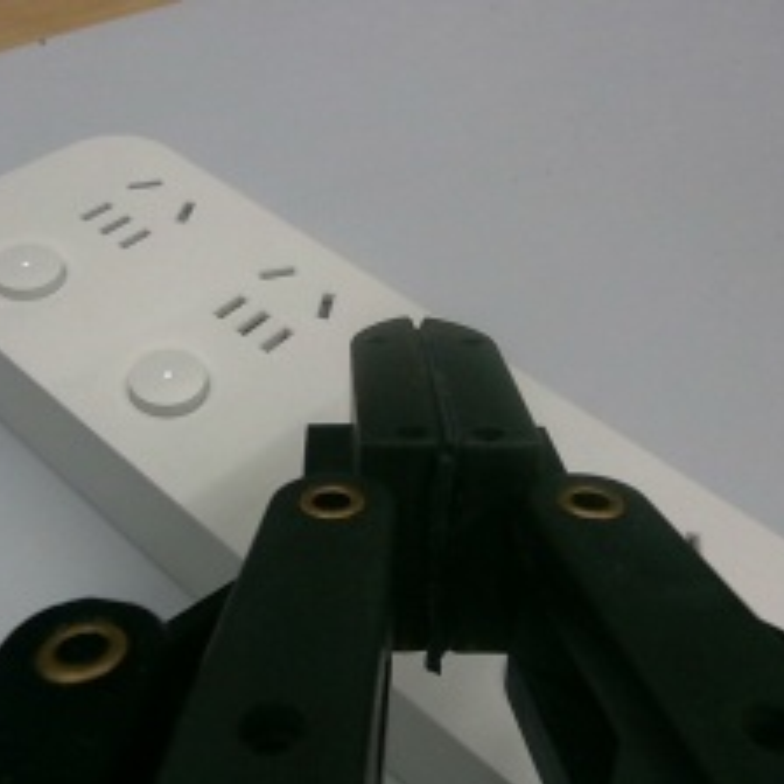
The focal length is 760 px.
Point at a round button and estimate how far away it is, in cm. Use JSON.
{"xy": [166, 376], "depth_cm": 14.2}
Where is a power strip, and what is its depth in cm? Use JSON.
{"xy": [145, 316], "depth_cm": 15.4}
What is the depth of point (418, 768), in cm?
12.4
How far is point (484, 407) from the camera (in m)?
0.09
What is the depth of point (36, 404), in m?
0.15
